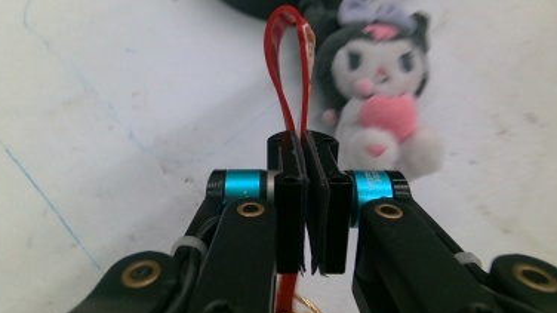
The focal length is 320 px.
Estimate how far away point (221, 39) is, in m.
0.228
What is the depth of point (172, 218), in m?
0.171
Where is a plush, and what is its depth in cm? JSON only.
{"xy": [371, 67], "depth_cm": 17.3}
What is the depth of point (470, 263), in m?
0.061
